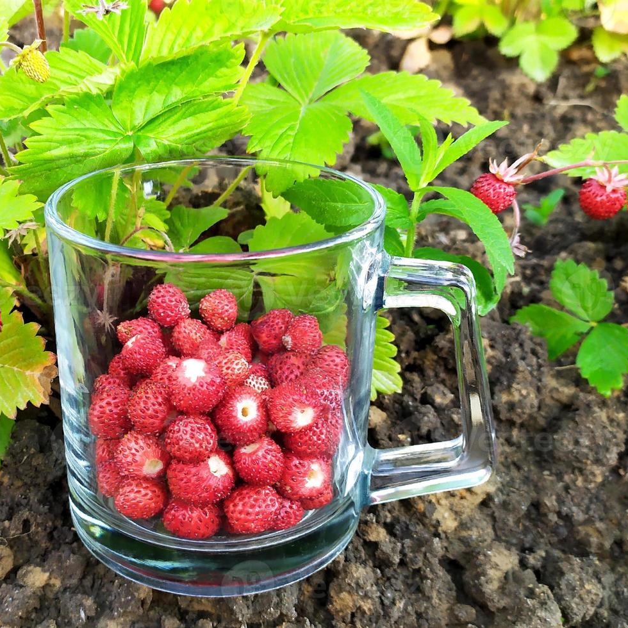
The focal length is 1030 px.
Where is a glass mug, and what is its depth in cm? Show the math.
Location: (261, 288)
Endpoints: (109, 171), (371, 502)
Size in the image = √((371 - 109)² + (502 - 171)²) = 422 px
Real size ≈ 11.3 cm
Distance = focal length · real size / size in the image = 1030 · 11.3 / 422 = 27.6 cm
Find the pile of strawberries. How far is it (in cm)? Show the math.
Location: (218, 417)
Endpoints: (91, 424), (338, 411)
Size in the image = √((338 - 91)² + (424 - 411)²) = 247 px
Real size ≈ 6.3 cm
Distance = focal length · real size / size in the image = 1030 · 6.3 / 247 = 26.3 cm
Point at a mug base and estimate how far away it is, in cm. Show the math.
Location: (214, 563)
Endpoints: (96, 557), (344, 548)
Size in the image = √((344 - 96)² + (557 - 548)²) = 248 px
Real size ≈ 6.7 cm
Distance = focal length · real size / size in the image = 1030 · 6.7 / 248 = 27.8 cm
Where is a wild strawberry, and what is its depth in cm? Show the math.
Location: (201, 480)
Endpoints: (168, 484), (234, 473)
Size in the image = √((234 - 168)² + (484 - 473)²) = 67 px
Real size ≈ 1.7 cm
Distance = focal length · real size / size in the image = 1030 · 1.7 / 67 = 26.1 cm
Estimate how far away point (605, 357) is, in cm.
35.9
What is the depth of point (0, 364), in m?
0.298
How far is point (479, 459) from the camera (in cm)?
28.7
